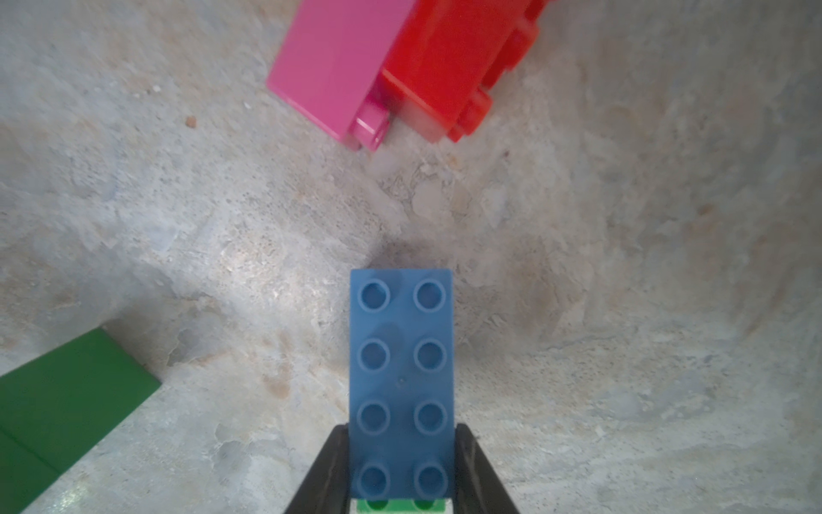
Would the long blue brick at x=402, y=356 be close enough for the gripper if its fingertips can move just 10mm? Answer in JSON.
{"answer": false}
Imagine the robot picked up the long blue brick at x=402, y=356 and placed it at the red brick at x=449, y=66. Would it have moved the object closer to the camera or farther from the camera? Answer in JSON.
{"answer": "closer"}
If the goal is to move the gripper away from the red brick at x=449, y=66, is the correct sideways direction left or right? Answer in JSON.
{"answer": "left"}
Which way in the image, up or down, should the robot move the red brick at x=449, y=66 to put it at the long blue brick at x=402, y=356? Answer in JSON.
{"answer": "down"}
